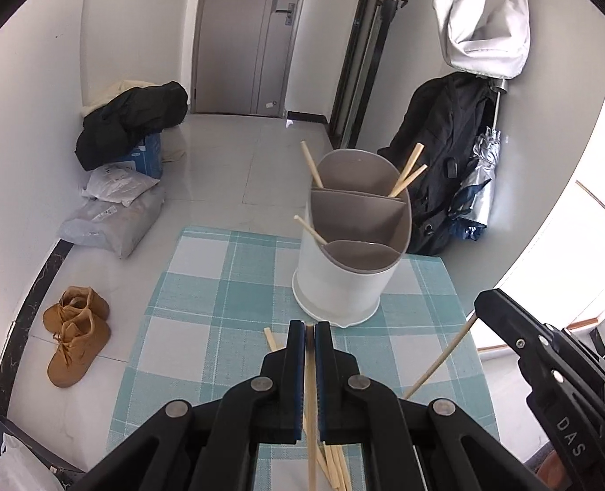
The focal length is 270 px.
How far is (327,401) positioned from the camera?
0.069m

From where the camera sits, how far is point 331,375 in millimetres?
78

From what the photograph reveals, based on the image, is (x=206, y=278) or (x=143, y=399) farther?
(x=206, y=278)

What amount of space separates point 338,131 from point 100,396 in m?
2.188

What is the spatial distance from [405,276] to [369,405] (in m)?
0.365

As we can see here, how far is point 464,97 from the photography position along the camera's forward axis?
15.17 inches

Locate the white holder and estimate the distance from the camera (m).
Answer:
(344, 281), 0.259 m

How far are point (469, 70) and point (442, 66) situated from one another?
1.069 ft

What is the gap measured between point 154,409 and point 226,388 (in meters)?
0.080

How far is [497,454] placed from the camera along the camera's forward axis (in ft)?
0.124

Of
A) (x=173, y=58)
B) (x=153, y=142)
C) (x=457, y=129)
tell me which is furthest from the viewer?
(x=173, y=58)

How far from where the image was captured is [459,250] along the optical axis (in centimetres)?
53.7

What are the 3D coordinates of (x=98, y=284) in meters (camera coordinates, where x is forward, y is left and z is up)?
(0.736, 0.697, -0.119)

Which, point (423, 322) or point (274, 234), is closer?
point (423, 322)

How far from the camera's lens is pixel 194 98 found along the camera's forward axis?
2041mm

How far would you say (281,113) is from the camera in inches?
88.07

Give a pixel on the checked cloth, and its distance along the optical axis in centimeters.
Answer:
(202,316), 29.4 centimeters

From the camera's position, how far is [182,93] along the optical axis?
103.9 centimetres

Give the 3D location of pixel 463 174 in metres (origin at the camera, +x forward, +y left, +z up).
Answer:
(0.439, -0.302, 0.139)
